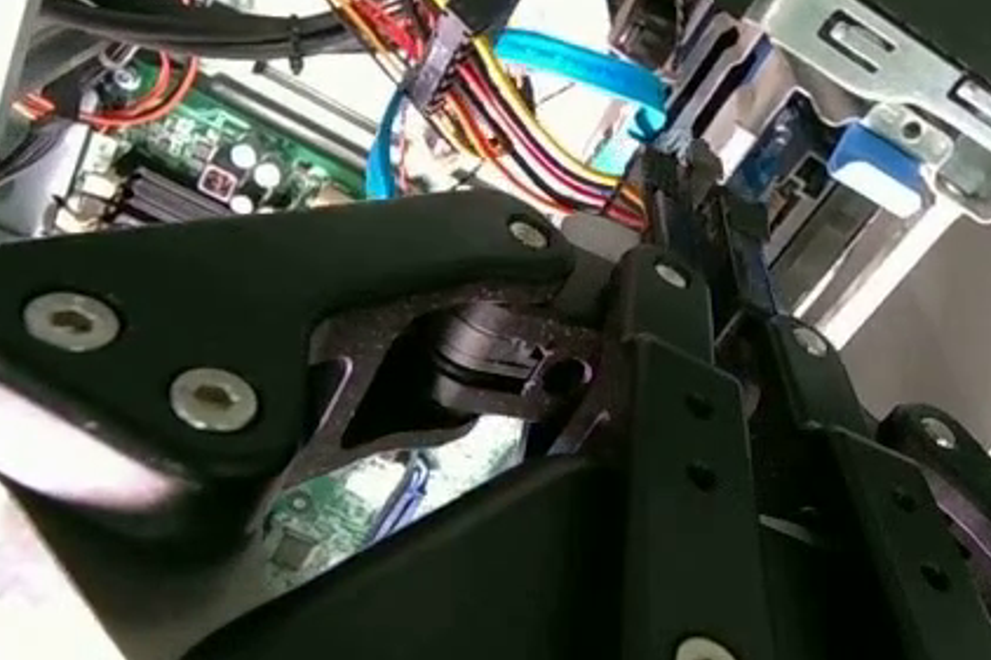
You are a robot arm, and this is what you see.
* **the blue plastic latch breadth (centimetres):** 1
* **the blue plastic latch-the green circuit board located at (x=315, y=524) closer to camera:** blue plastic latch
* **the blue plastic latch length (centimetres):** 2
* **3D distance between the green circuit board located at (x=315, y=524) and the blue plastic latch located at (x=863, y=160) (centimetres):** 34
